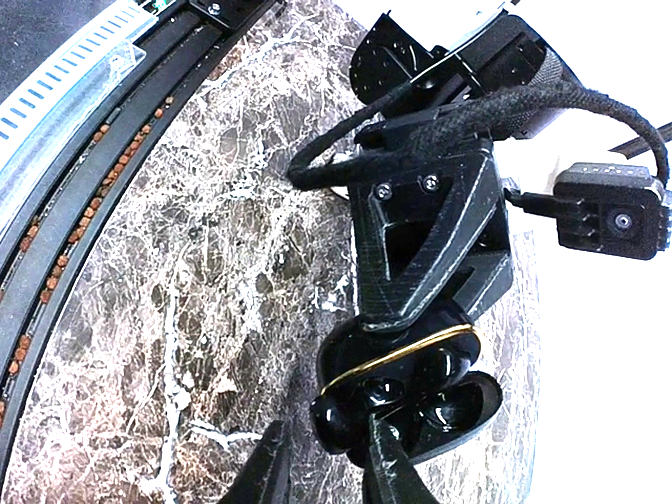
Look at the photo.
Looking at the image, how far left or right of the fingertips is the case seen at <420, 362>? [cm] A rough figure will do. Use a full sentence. Relative to the jaws, the side-to-side position of the case seen at <420, 362> is 3 cm right.
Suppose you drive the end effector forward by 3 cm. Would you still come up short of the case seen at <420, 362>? no
